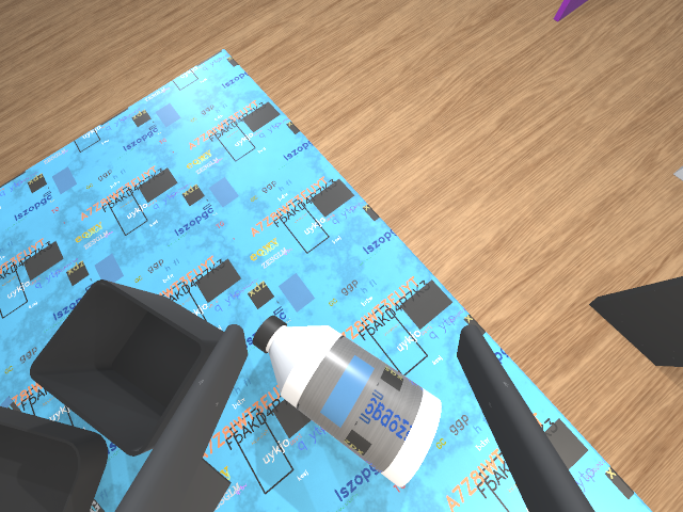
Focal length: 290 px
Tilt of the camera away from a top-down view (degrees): 19°
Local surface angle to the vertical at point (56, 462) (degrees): 90°
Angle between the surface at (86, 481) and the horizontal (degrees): 90°
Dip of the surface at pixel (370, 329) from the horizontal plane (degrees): 0°
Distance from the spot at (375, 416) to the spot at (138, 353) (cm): 24.3 cm
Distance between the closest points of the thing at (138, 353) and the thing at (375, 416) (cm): 2.1 cm
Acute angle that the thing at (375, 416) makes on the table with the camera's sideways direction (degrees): 33°
